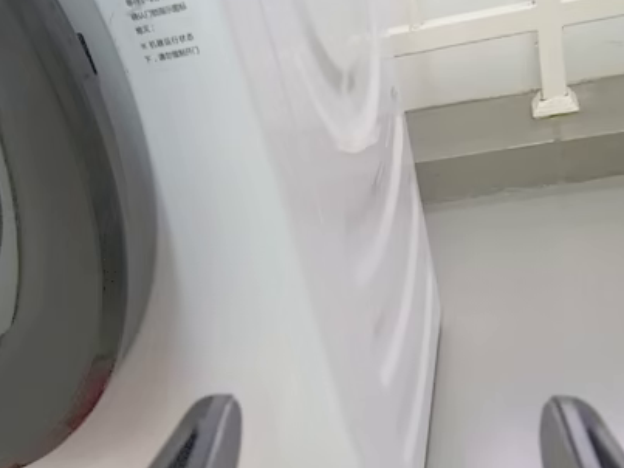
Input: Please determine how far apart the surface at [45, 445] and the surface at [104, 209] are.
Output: 187 millimetres
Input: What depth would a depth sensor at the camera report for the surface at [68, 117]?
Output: 365 millimetres
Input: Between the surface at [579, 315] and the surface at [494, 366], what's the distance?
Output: 130 millimetres
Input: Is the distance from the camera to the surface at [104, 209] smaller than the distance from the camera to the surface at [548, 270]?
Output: yes
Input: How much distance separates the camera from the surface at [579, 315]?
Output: 874 millimetres
